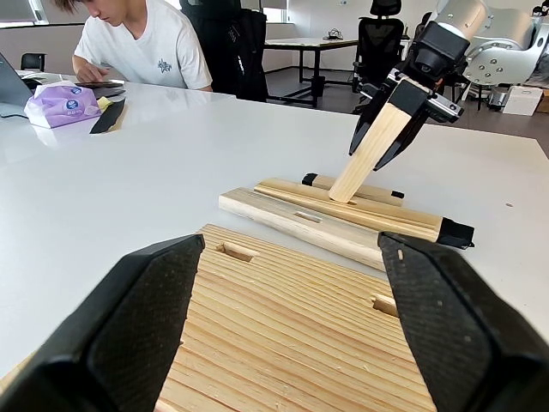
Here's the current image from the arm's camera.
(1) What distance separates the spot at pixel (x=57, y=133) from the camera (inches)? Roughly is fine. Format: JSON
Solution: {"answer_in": 22}
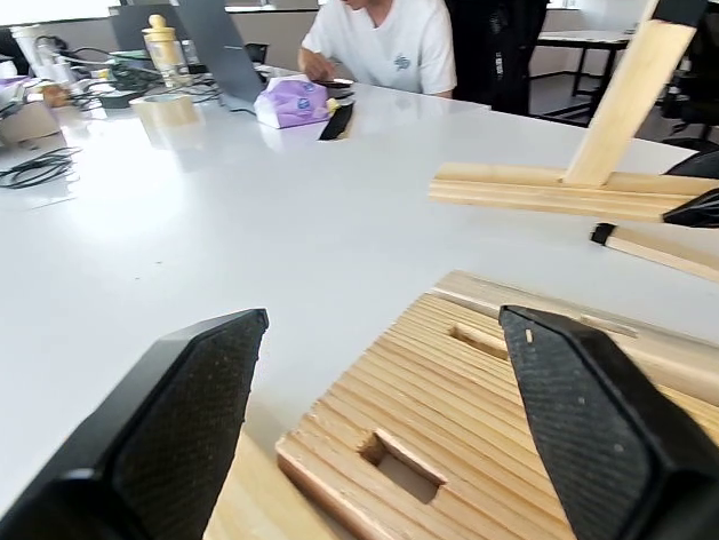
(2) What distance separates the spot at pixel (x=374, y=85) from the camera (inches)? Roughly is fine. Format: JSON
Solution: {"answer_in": 43}
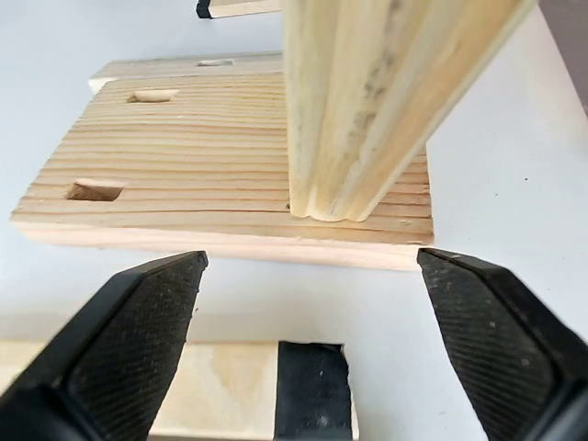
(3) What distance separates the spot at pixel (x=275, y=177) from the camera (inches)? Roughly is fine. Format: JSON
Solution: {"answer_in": 6}
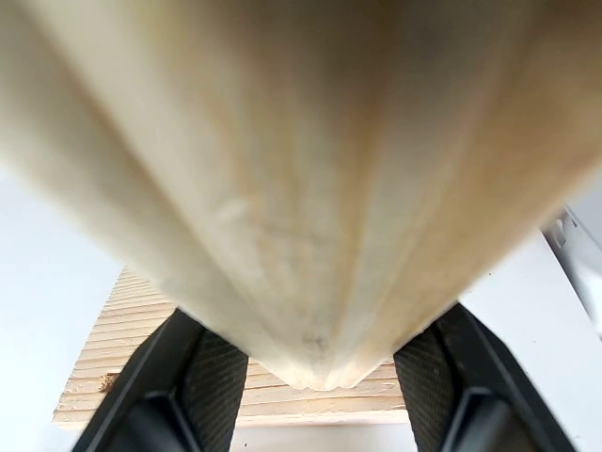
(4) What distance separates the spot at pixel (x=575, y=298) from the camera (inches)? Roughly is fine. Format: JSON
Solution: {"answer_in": 7}
